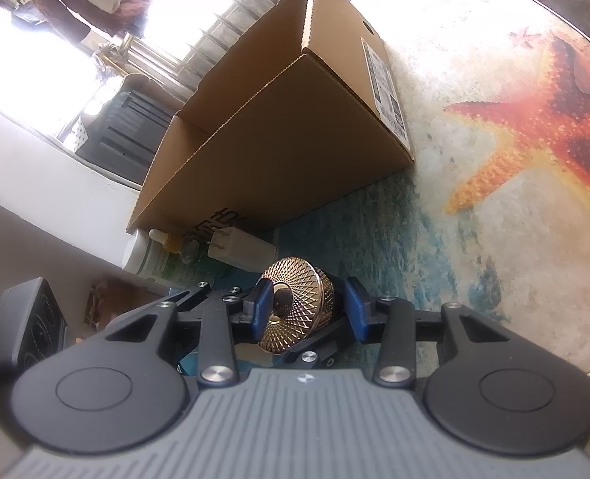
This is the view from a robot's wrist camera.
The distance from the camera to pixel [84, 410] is 4.1 centimeters.
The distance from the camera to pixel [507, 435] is 3.5 centimeters.
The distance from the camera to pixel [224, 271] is 32.4 centimeters.
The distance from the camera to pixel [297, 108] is 16.2 centimeters.
